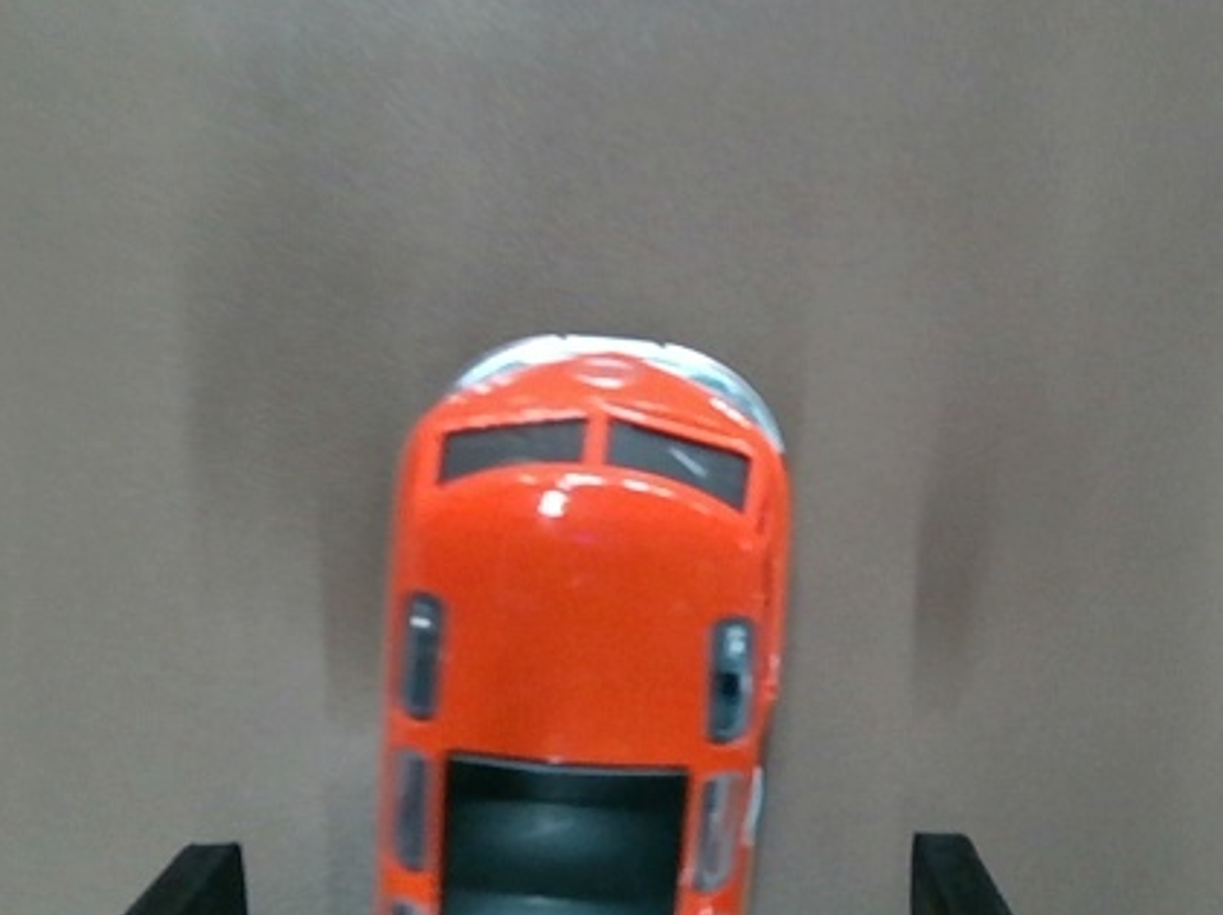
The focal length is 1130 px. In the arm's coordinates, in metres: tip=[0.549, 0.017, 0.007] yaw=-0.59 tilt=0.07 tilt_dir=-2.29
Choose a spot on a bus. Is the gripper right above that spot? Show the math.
Bus: at (579, 747)
Spot straight below the gripper: (586, 865)
Offset right in the image ≈ 0.003 m
Offset up in the image ≈ 0.035 m
Image right, in the arm's axes = (cos(yaw), sin(yaw)) = (cos(-0.59), sin(-0.59)) = (0.831, -0.556)
Image up, in the arm's axes = (-sin(yaw), cos(yaw)) = (0.556, 0.831)
Move = offset right * image right + offset up * image up = 0.003 * (0.831, -0.556) + 0.035 * (0.556, 0.831) = (0.022, 0.027) m
Goal = tip + move = (0.549, 0.017) + (0.022, 0.027) = (0.571, 0.044) m
Length of the move = sqrt(0.022^2 + 0.027^2) = 0.035 m
Lined up (within 0.02 m)? 0.035 >= 0.02, so no
